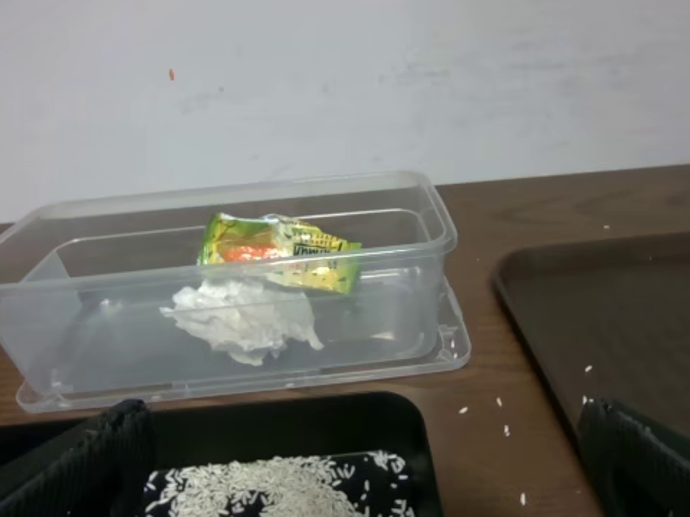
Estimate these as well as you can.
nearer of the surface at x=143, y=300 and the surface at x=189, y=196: the surface at x=143, y=300
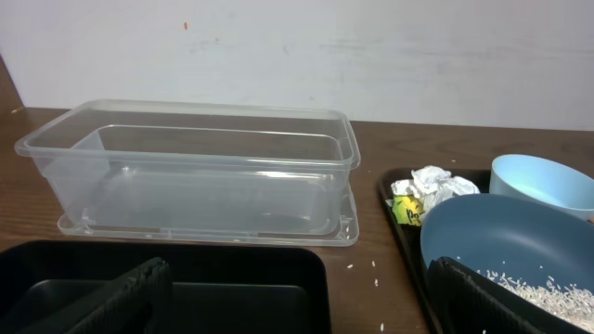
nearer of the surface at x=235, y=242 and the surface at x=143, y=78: the surface at x=235, y=242
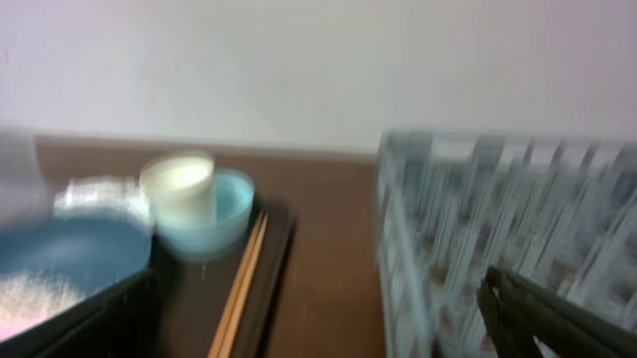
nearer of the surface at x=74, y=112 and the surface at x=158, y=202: the surface at x=158, y=202
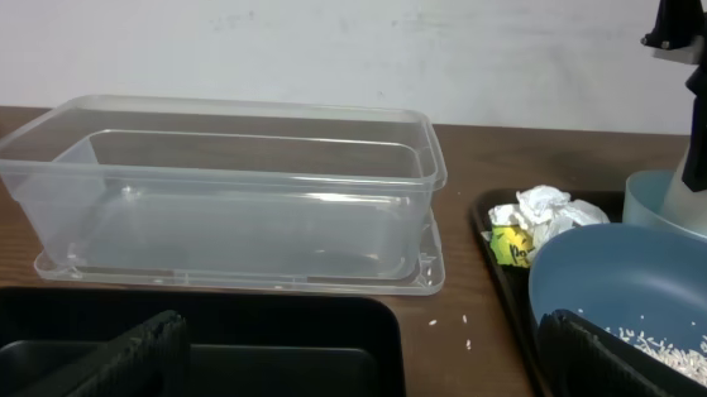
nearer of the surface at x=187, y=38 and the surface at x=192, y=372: the surface at x=192, y=372
